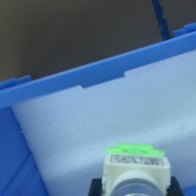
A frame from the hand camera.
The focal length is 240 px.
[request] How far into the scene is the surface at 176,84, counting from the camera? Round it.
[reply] 29 centimetres
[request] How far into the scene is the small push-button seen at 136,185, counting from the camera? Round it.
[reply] 13 centimetres
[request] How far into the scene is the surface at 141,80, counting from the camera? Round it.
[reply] 29 centimetres
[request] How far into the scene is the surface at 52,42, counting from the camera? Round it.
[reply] 30 centimetres
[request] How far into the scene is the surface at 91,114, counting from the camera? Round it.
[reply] 30 centimetres
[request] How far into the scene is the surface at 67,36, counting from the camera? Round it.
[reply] 30 centimetres
